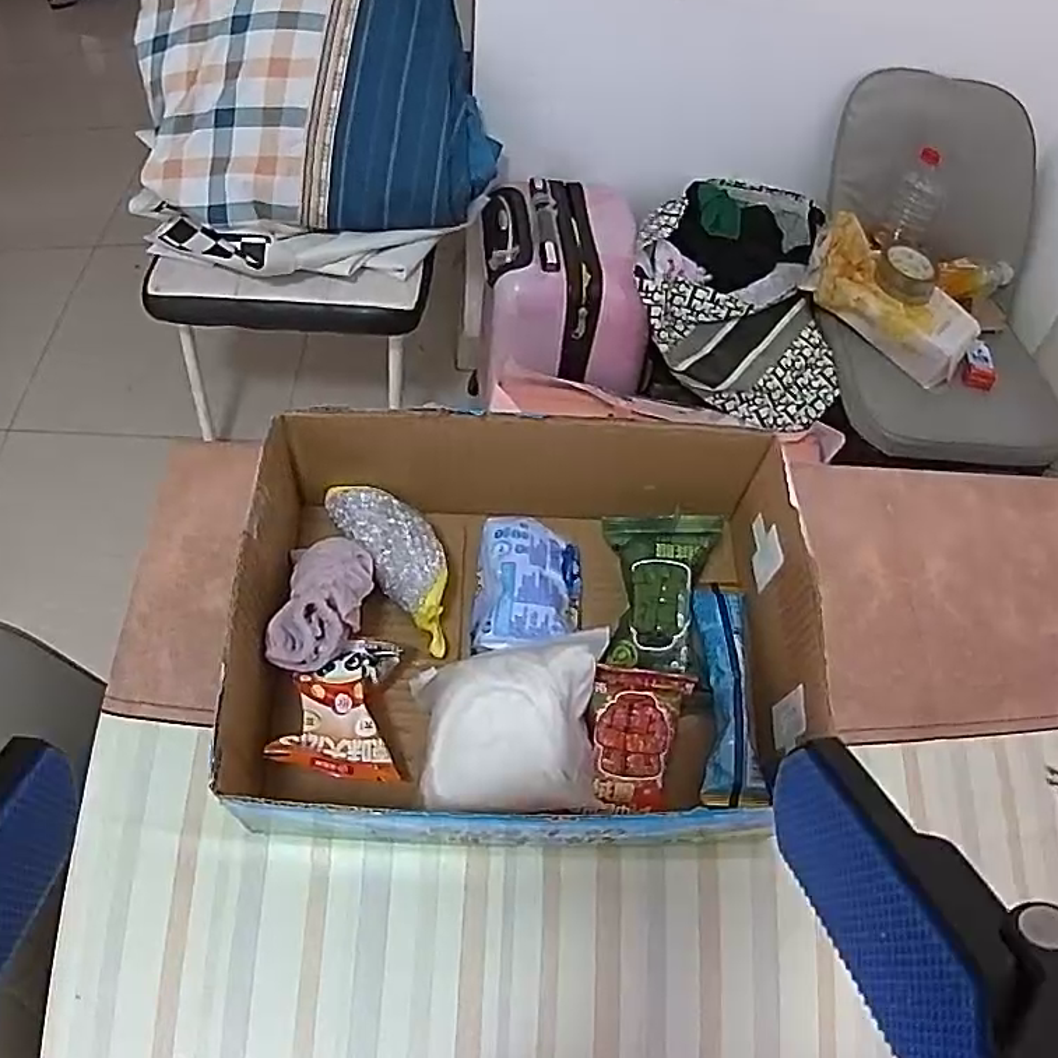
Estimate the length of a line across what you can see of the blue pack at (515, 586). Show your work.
Real size ≈ 7.2 cm
Endpoints: (477, 584), (580, 591)
Apparent size = √((580 - 477)² + (591 - 584)²) = 103 px
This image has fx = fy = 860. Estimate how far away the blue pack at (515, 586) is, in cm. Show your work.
Distance = focal length · real size / apparent size = 860 · 7.2 / 103 = 60.1 cm
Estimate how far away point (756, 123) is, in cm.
119.4
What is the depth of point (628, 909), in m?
0.476
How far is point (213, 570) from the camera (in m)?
0.620
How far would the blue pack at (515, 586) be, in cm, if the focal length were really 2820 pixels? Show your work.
Distance = focal length · real size / apparent size = 2820 · 7.2 / 103 = 197.1 cm
